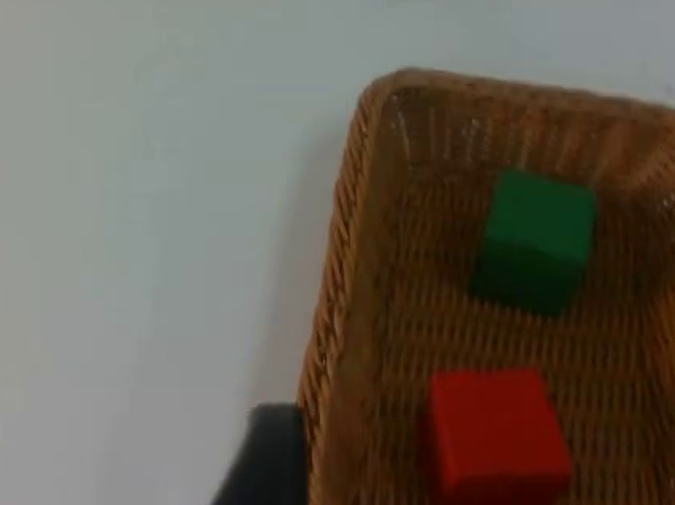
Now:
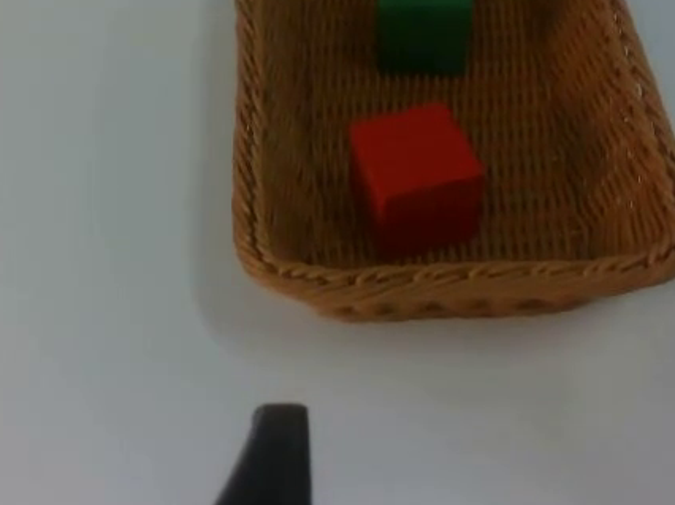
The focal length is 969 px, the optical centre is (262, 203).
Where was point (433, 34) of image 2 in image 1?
[537, 275]
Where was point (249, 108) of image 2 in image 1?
[327, 328]
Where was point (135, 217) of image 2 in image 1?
[181, 400]
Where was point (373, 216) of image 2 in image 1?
[437, 479]
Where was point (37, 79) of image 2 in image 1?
[112, 215]
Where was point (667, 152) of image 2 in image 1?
out of view
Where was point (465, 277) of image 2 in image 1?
out of view
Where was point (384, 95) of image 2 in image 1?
[469, 322]
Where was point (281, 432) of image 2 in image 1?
on the gripper
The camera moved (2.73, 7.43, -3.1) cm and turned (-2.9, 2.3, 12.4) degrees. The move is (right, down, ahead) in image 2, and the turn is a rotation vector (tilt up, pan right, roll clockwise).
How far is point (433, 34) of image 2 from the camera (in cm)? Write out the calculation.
Match in image 1: (537, 275)
Lens distortion: small
Without the rotation = (537, 275) rotated by (2.9, -2.3, -12.4) degrees = (499, 170)
Shift in y = 170 − 34 = 136 px
Pixels from centre = 170 − 203 = -33 px
Depth = (focal length × move down − pixels from centre × move ahead) / shift = (969 × 7.43 − (-33) × (-3.1)) / 136 = (7199.67 − 102.3) / 136 = 7097.37 / 136 = 52.2 cm
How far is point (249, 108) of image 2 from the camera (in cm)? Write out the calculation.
Match in image 1: (327, 328)
Lens distortion: small
Without the rotation = (327, 328) rotated by (2.9, -2.3, -12.4) degrees = (308, 266)
Shift in y = 266 − 108 = 158 px
Pixels from centre = 266 − 203 = 63 px
Depth = (focal length × move down − pixels from centre × move ahead) / shift = (969 × 7.43 − 63 × (-3.1)) / 158 = (7199.67 − (-195.3)) / 158 = 7394.97 / 158 = 46.8 cm
